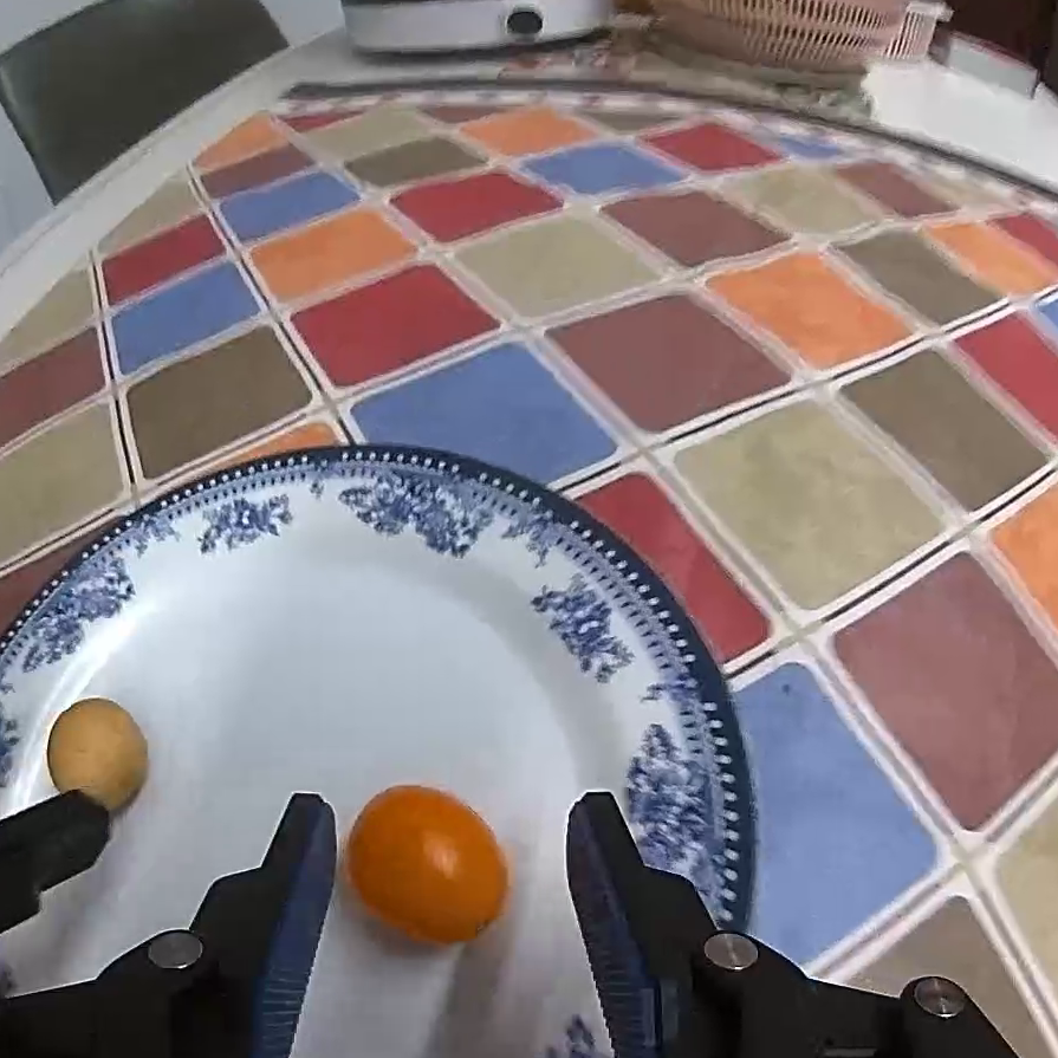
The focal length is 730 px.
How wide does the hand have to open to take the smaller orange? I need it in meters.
0.034 meters

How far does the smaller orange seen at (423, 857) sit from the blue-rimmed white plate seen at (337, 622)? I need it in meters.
0.078 meters

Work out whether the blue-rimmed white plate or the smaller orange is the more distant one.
The blue-rimmed white plate

